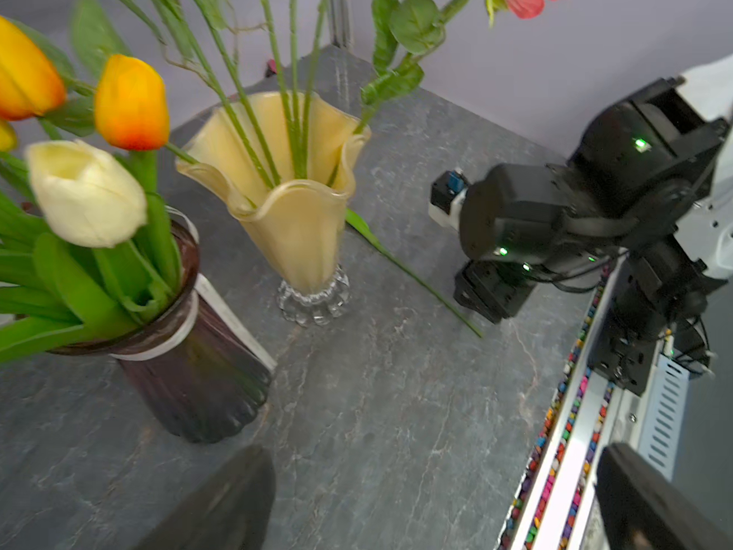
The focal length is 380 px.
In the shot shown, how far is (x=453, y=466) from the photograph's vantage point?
0.393m

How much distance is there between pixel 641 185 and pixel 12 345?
1.103 ft

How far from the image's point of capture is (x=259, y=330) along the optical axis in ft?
1.585

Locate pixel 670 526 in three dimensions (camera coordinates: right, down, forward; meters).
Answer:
(0.055, 0.043, 0.063)

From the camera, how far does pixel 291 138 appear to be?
0.371 metres

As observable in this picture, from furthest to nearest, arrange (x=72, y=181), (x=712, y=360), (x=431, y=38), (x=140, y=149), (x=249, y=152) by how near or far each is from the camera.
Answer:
(x=712, y=360) → (x=249, y=152) → (x=431, y=38) → (x=140, y=149) → (x=72, y=181)

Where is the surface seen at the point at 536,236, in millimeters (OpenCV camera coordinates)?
(121, -26, 250)

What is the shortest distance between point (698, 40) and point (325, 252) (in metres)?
0.590

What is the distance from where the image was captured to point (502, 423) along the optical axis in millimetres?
411

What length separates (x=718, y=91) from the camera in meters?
0.195

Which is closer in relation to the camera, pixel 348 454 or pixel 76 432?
pixel 348 454

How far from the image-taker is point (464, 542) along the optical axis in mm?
360

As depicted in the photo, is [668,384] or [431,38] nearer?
[431,38]

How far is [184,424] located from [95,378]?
0.512ft

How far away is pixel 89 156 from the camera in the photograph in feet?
0.532

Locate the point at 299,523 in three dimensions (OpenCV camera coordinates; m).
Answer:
(-0.057, 0.214, 0.379)

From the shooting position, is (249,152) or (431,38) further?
(249,152)

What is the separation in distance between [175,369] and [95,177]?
0.188 metres

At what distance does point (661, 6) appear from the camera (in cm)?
45.2

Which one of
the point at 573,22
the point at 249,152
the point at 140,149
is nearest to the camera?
the point at 140,149

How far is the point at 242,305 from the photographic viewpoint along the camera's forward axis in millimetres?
503

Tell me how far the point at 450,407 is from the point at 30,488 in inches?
15.70

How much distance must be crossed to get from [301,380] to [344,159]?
249 mm
